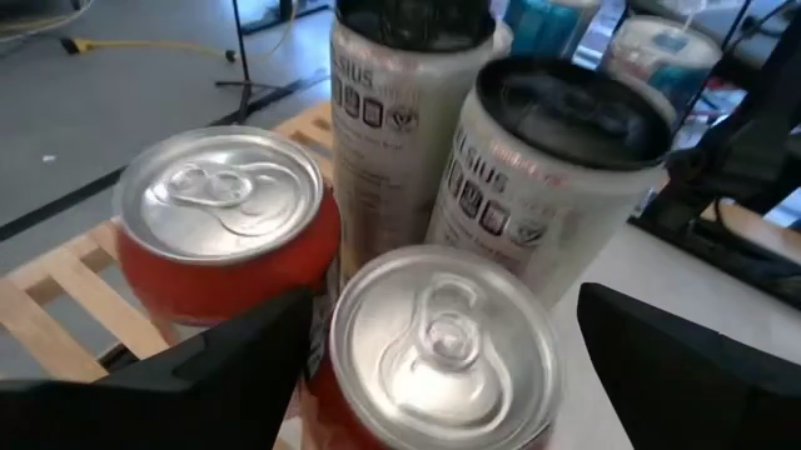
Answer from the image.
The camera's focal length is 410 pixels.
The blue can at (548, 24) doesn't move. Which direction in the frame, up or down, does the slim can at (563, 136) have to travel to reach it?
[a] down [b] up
[b] up
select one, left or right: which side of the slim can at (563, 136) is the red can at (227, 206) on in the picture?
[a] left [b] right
[a] left
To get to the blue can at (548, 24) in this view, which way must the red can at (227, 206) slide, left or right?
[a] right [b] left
[a] right
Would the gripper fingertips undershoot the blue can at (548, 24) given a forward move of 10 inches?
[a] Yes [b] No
[b] No
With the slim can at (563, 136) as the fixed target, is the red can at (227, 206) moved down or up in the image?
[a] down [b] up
[b] up
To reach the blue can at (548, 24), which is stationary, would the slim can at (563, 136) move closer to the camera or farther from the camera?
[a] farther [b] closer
[a] farther
